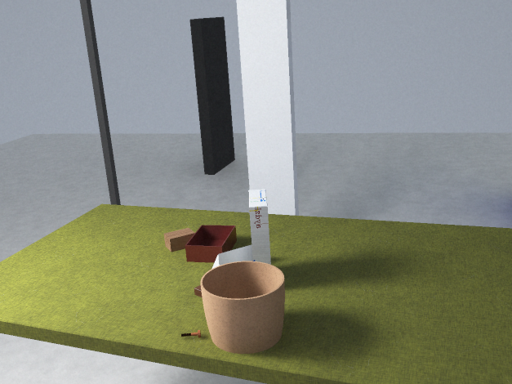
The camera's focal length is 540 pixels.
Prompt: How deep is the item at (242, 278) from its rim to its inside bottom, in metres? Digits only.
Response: 0.089

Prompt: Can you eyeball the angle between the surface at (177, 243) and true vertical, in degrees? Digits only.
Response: 0

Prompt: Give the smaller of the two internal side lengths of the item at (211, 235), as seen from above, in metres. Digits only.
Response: 0.076

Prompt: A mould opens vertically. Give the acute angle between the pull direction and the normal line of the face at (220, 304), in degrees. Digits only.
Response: 89

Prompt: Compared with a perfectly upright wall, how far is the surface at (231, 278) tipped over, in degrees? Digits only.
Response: 2

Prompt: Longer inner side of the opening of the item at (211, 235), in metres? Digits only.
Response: 0.115

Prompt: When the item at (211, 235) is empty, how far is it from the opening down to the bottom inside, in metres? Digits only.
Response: 0.035

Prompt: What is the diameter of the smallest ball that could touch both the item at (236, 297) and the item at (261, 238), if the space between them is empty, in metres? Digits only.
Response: 0.071

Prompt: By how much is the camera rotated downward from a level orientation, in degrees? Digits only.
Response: 18

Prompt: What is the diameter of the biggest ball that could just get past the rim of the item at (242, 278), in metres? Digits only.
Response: 0.124

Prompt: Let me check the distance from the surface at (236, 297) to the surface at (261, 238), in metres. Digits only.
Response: 0.117

